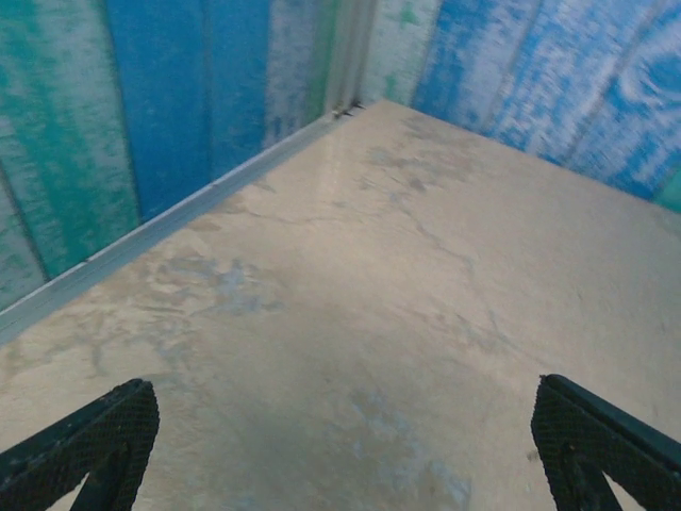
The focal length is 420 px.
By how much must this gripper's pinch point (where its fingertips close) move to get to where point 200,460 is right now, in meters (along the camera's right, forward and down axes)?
(-0.064, 0.087, 0.057)

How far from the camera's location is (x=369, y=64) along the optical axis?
510mm

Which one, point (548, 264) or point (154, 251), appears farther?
point (548, 264)

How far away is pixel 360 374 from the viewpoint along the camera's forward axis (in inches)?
8.93

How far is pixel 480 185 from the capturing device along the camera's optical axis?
391mm

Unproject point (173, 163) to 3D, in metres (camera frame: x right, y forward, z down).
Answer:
(-0.141, 0.347, -0.078)

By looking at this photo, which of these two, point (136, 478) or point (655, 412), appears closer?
point (136, 478)

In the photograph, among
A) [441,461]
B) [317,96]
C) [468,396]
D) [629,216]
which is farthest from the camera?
[317,96]

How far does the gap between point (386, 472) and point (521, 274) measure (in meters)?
0.185

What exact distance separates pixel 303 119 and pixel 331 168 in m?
0.157

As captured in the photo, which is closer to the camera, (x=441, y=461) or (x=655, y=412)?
(x=441, y=461)

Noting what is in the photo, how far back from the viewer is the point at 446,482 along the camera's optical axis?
0.192 metres

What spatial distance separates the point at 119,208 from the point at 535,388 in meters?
0.316

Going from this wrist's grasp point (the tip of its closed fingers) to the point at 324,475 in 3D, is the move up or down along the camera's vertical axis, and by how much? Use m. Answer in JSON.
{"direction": "down", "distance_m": 0.066}

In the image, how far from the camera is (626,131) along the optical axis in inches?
16.46

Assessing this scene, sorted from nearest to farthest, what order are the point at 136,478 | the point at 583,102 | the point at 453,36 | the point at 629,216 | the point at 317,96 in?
1. the point at 136,478
2. the point at 629,216
3. the point at 583,102
4. the point at 453,36
5. the point at 317,96

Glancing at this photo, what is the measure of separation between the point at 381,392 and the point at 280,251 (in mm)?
118

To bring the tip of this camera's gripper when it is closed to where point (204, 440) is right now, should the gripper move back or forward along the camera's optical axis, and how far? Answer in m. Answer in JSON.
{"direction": "forward", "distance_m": 0.094}

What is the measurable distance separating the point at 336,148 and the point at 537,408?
338 mm

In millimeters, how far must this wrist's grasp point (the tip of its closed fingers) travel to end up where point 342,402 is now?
125

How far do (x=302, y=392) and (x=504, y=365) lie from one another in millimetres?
121

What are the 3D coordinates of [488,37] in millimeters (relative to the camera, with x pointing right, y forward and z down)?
(155, 434, -230)

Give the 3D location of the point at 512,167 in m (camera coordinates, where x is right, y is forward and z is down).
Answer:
(0.176, 0.428, -0.091)

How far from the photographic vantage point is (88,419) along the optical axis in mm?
73

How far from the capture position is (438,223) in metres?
0.338

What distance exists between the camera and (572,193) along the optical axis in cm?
41.1

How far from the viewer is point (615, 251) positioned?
0.350 metres
